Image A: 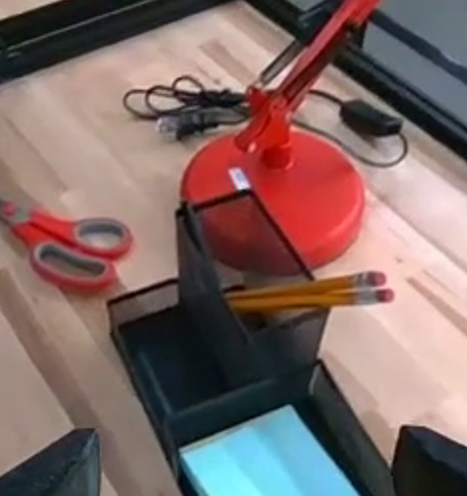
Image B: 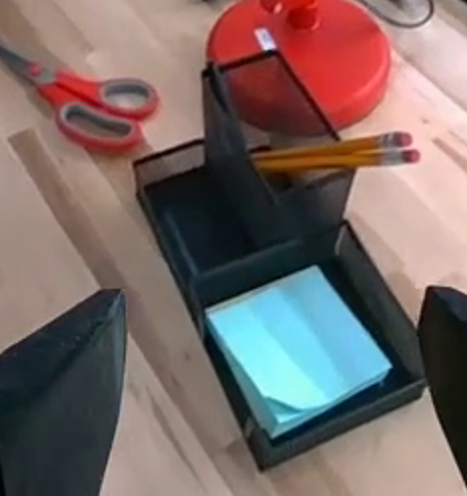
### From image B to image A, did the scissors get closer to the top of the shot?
No

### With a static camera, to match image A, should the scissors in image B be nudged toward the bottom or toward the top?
Toward the bottom

